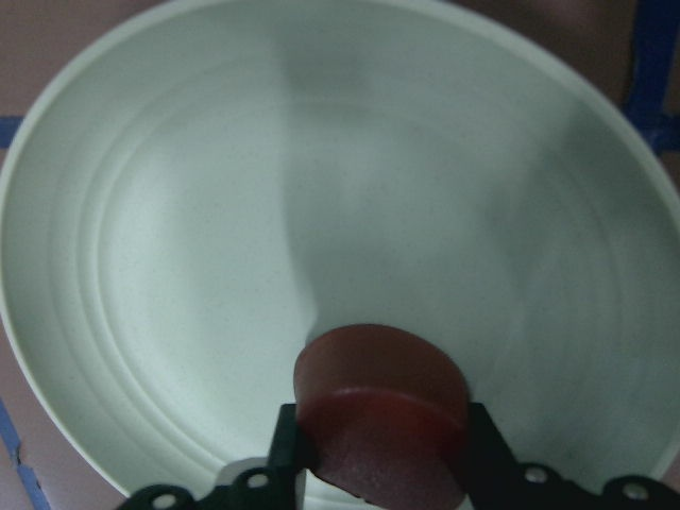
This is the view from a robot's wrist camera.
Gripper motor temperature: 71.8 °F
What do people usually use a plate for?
A plate is normally used for holding or serving food.
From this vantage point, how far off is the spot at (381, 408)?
Approximately 13.3cm
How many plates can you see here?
Just one
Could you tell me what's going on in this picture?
A dark gripper holds a rounded reddish-brown object over a pale round plate, which sits on a brownish surface marked with blue tape.
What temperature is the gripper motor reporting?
71.8 °F
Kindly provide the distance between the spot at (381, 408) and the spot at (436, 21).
Approximately 9.6cm
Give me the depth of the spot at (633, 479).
Approximately 10.6cm
